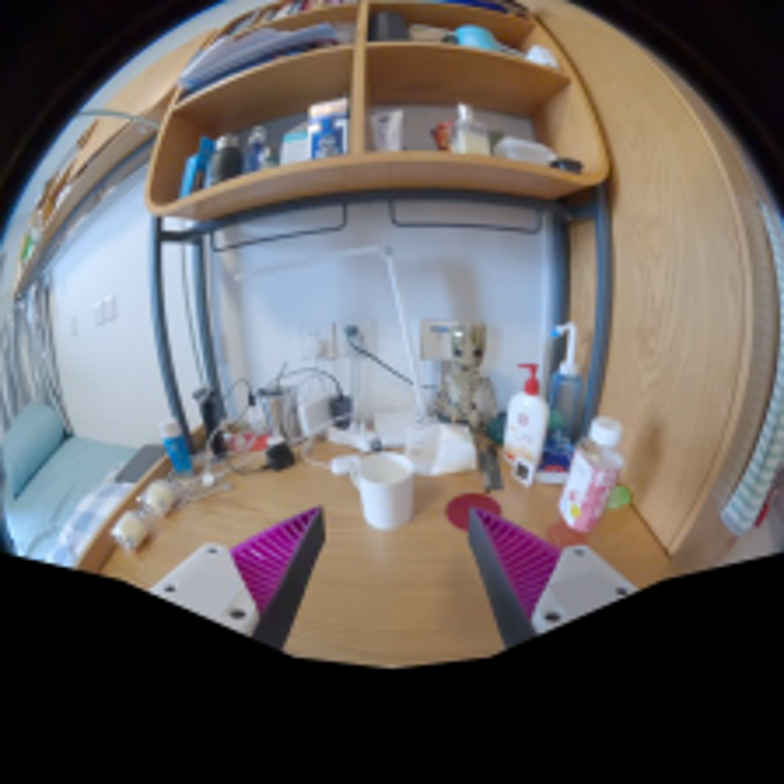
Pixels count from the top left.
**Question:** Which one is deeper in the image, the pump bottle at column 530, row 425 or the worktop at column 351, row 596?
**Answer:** the pump bottle

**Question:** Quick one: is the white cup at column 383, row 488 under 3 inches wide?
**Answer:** yes

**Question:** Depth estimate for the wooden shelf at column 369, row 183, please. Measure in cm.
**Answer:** approximately 42.4 centimetres

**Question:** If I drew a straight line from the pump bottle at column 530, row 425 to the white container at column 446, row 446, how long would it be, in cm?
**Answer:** approximately 15.1 centimetres

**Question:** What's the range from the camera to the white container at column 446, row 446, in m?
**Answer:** approximately 0.523 metres

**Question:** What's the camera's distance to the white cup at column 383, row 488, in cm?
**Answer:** approximately 37.5 centimetres

